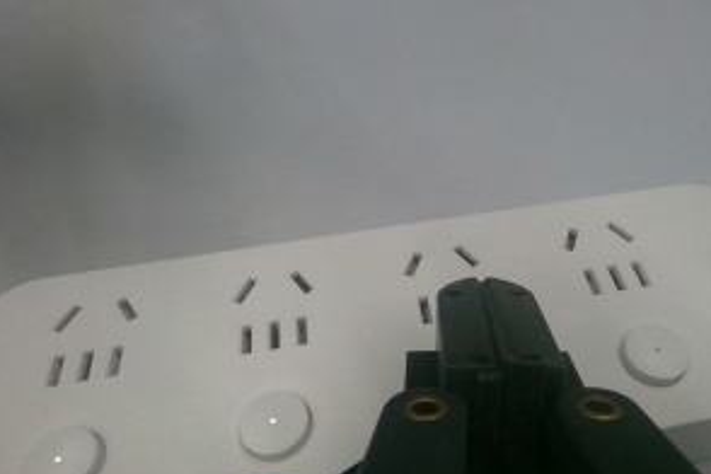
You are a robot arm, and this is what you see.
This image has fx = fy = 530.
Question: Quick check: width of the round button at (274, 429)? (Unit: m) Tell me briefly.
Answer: 0.015 meters or so.

